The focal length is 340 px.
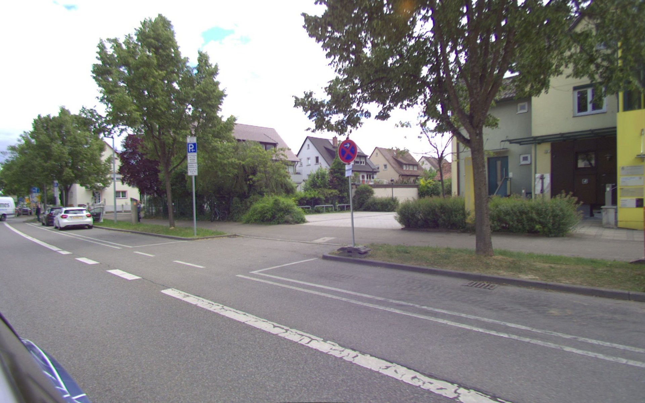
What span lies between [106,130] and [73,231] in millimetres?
10368

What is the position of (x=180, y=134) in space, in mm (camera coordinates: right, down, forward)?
(-6361, -2979, 15596)

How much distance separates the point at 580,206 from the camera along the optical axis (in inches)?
383

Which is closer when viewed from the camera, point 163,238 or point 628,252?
point 628,252

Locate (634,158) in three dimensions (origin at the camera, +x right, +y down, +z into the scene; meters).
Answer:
(10.36, -1.33, 10.96)

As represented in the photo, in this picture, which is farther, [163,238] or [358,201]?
[358,201]

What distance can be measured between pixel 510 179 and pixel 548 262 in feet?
43.7

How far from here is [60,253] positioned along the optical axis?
35.6ft

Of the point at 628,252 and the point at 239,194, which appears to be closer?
the point at 628,252

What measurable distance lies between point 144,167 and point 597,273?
27.9m

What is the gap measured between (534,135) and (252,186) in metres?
16.4

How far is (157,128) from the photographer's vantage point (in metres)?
18.4

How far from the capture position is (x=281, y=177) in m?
22.5

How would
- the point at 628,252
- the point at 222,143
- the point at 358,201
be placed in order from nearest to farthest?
1. the point at 628,252
2. the point at 222,143
3. the point at 358,201

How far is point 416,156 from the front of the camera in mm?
11679

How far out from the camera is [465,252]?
7808 millimetres

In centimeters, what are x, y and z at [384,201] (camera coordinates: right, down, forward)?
(522, 6, 2615)

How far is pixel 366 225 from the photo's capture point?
48.5 ft

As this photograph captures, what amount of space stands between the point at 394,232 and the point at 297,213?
6532 mm

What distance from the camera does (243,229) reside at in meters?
16.6

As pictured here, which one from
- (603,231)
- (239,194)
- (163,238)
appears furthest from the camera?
(239,194)

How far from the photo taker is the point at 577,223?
9.41m

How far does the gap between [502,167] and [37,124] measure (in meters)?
42.6
